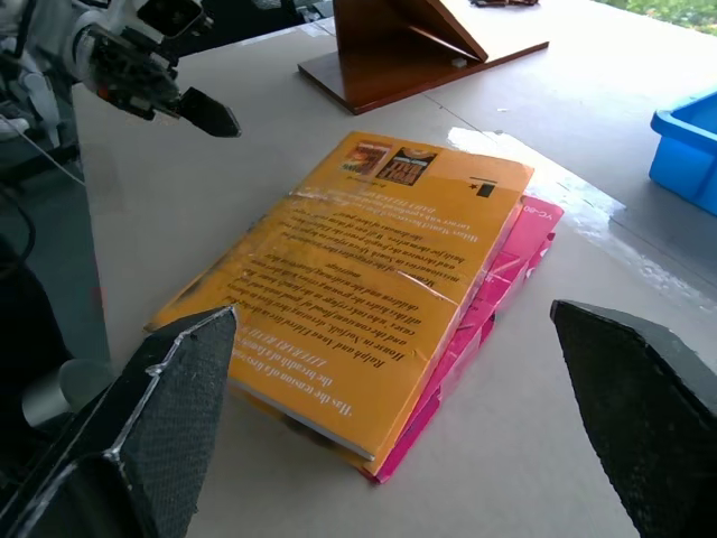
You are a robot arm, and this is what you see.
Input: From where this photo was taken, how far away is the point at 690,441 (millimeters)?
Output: About 61 millimetres
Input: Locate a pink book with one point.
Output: 499,297
